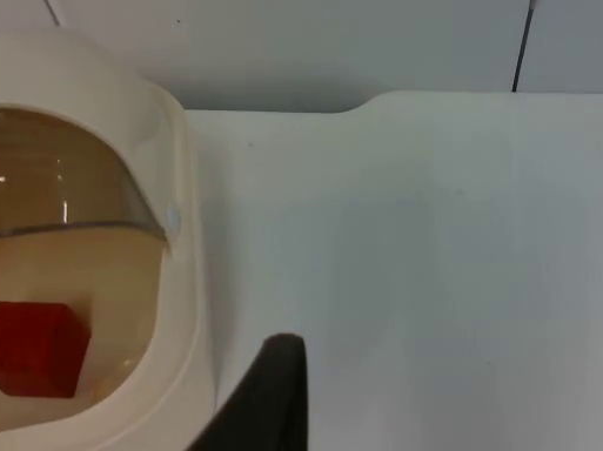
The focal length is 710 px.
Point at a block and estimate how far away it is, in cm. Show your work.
Pixel: (33, 349)
Edge pixels: (20, 396), (46, 303)
Apparent size = √((46 - 20)² + (396 - 303)²) = 97 px
Physical size ≈ 6.8 cm
Depth = focal length × physical size / apparent size = 710 × 6.8 / 97 = 49.8 cm
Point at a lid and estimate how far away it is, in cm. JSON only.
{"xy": [59, 182], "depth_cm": 34.5}
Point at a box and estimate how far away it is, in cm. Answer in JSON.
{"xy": [188, 276], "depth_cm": 40.5}
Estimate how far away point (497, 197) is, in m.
0.589
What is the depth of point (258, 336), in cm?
53.0
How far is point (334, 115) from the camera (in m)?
0.654
